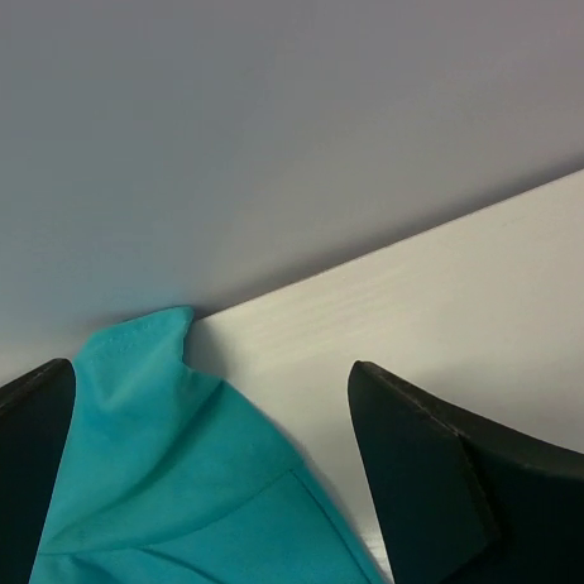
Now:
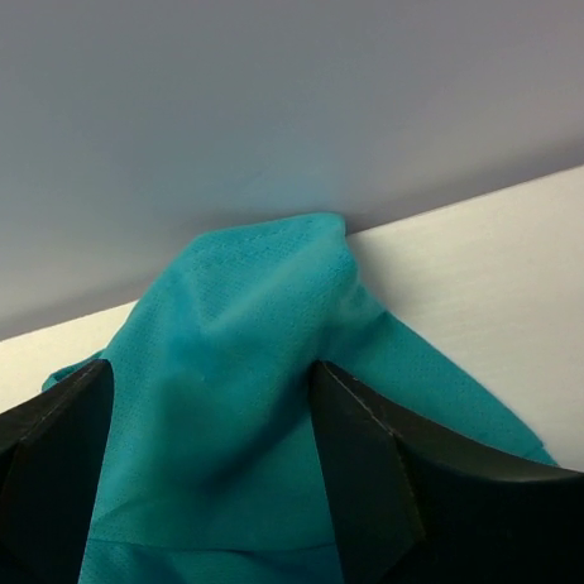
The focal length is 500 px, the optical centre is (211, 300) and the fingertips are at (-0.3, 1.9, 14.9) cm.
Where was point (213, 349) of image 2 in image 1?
[111, 418]
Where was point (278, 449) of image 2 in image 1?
[156, 486]
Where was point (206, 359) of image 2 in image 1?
[106, 425]
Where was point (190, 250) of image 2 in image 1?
[88, 346]
